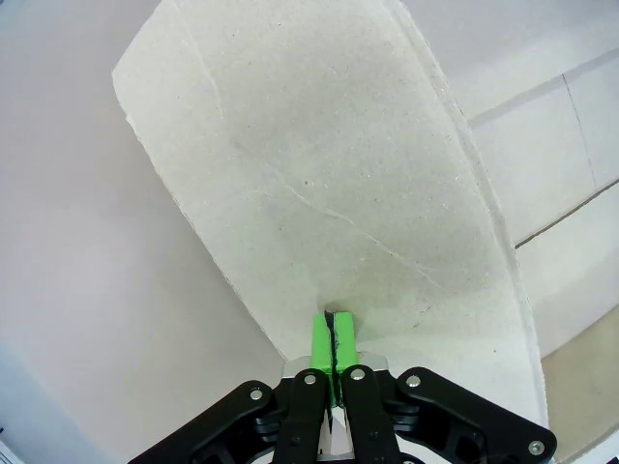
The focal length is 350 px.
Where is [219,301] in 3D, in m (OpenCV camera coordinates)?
(-0.063, 0.046, 0.239)

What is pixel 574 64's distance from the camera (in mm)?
170

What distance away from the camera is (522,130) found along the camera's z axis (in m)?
0.190

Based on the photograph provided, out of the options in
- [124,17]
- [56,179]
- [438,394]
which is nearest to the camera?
[438,394]

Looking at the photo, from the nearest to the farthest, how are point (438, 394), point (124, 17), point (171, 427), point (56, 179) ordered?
point (438, 394) → point (124, 17) → point (56, 179) → point (171, 427)

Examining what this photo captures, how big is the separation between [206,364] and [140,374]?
0.070 m

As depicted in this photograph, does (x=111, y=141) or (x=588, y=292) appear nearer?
(x=111, y=141)

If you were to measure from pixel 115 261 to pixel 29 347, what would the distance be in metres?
0.188

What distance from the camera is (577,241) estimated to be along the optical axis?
8.38 inches

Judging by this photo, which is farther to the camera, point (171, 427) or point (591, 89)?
point (171, 427)

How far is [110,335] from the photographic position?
0.257 meters

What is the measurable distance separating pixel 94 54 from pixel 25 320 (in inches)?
10.29

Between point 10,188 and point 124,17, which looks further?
point 10,188

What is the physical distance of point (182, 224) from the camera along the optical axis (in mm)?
222

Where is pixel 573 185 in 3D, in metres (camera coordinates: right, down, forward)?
(0.192, -0.037, 0.200)

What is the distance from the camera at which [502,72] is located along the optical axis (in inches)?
7.00

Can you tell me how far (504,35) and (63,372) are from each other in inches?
18.73

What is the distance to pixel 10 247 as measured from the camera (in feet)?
0.771

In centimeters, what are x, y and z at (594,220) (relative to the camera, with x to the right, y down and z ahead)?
(22.3, -1.2, 20.7)

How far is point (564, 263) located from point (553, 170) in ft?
0.247

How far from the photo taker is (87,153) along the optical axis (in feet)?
0.677

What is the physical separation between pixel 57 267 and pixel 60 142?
10.4 centimetres

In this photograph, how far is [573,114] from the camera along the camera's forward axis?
0.183 metres
